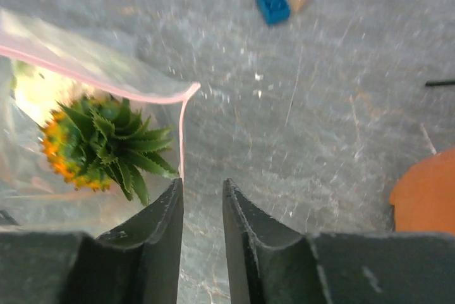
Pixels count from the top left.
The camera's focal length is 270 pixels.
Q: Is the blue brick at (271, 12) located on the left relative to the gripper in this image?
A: No.
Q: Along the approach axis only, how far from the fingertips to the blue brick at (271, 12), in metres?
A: 0.301 metres.
